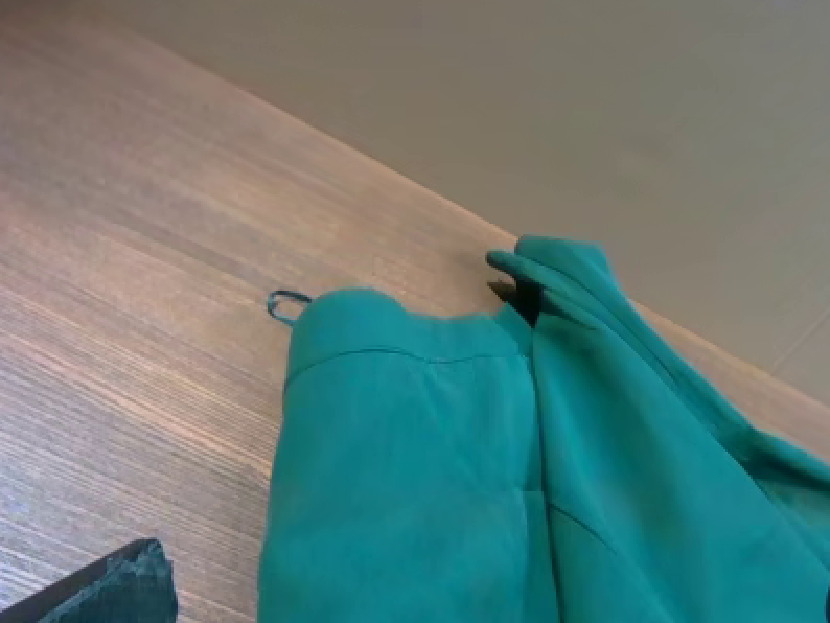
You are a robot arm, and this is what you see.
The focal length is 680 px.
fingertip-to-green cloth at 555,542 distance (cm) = 22.7
